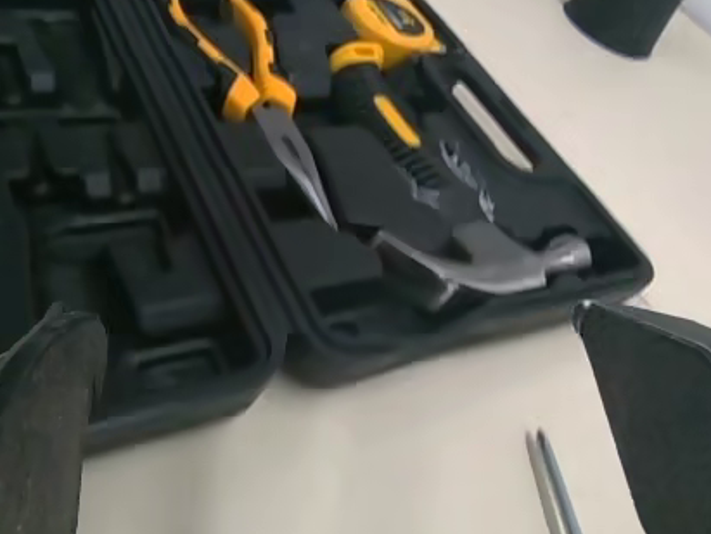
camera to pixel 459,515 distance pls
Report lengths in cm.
22.5 cm.
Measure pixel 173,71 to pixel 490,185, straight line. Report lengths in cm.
Around 14.8 cm, point to point.
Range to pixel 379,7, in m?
0.374 m or so.
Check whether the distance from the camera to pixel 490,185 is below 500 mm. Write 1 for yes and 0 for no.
1
